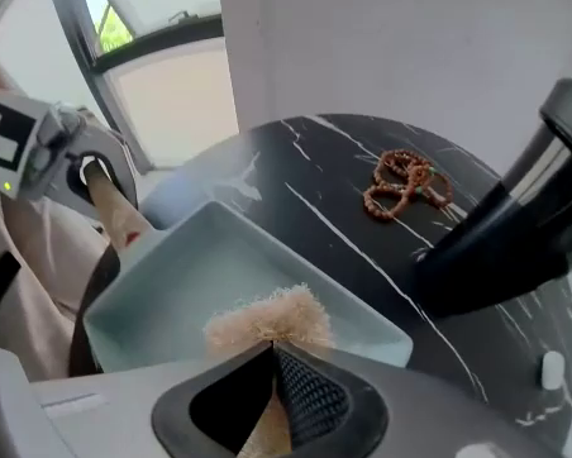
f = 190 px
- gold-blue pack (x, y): Not in the image
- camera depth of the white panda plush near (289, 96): Not in frame
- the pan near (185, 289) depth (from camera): 15.1 centimetres
